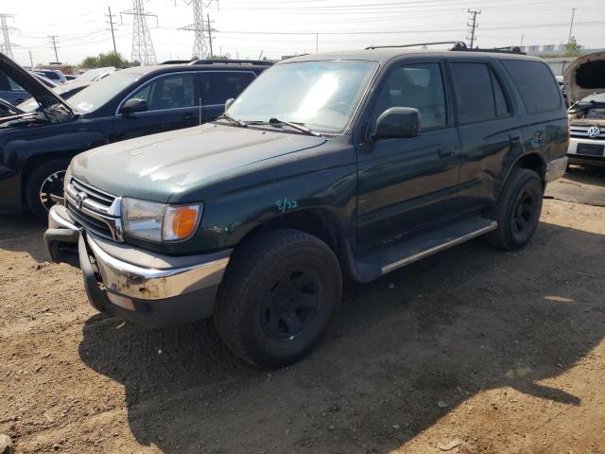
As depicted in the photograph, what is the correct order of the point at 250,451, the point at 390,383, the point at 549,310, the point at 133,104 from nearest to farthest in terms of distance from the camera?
the point at 250,451, the point at 390,383, the point at 549,310, the point at 133,104

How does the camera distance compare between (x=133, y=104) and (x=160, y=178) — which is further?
(x=133, y=104)

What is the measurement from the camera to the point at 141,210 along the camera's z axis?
2.73 meters

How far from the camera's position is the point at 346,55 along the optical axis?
3.96 metres

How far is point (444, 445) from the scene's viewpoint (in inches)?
101

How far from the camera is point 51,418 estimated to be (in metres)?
2.76

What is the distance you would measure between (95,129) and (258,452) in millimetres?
4709

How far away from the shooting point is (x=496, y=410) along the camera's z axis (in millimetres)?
2818

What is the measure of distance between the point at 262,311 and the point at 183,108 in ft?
14.8

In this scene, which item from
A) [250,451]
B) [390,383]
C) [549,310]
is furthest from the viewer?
[549,310]

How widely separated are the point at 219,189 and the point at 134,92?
4.23 m

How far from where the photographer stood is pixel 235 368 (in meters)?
3.22

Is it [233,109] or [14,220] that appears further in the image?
[14,220]

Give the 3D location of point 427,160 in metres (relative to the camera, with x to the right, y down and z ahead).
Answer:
(0.98, -0.52, 3.85)

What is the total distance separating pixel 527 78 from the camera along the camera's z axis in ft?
16.6

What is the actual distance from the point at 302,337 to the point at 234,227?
93 centimetres

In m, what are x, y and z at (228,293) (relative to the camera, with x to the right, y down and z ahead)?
(-0.43, 0.38, 2.84)

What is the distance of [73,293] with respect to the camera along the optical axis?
165 inches

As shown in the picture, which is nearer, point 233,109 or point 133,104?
point 233,109

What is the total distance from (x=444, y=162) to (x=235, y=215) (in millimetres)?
2007

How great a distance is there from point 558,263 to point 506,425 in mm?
2740

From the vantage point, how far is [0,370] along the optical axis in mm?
3174

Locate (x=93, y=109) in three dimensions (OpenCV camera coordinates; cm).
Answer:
(-259, -146, 608)
